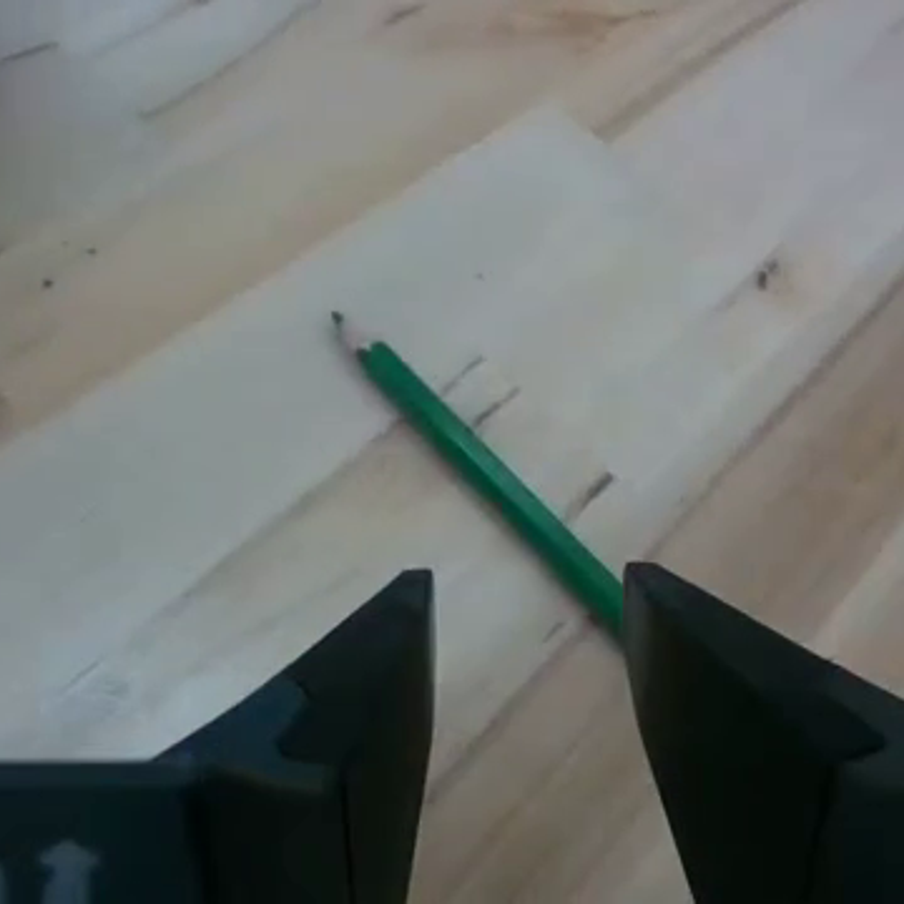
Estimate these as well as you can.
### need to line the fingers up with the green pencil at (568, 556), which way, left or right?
right

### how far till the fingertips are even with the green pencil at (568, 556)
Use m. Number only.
0.045

